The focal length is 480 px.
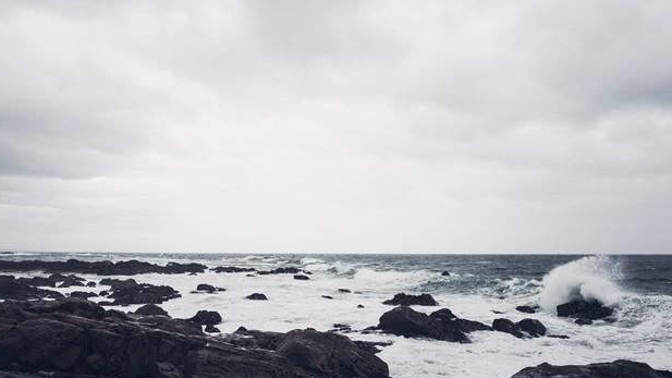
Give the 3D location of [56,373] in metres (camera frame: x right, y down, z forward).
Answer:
(-7.55, 4.97, 12.94)

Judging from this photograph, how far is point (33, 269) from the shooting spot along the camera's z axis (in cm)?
5762

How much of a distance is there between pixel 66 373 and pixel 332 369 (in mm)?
7284

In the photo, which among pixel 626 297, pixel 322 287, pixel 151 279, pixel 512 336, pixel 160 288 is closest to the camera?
pixel 512 336

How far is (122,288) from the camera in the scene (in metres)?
34.9

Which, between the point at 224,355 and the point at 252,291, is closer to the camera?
the point at 224,355

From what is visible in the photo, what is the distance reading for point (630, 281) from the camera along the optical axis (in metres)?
44.5

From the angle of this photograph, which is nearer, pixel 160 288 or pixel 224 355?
pixel 224 355

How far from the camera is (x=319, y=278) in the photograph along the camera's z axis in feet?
185

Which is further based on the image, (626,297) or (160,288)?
(160,288)

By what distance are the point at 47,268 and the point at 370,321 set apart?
2066 inches

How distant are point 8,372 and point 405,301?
22.7m

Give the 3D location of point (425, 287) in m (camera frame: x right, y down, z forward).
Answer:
(7.99, 8.77, 42.47)

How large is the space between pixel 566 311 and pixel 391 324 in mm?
12417

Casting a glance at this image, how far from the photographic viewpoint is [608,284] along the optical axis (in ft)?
97.2

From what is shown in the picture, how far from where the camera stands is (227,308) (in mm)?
27527

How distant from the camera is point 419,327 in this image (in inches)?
780

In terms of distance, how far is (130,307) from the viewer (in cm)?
2729

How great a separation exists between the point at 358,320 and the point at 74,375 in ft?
45.0

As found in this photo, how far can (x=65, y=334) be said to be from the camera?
13.5 metres

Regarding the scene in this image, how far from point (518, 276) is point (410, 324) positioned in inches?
1498

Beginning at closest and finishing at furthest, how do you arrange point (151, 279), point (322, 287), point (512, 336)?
point (512, 336), point (322, 287), point (151, 279)

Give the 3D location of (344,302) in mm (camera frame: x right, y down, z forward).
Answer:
(579, 7473, 31381)
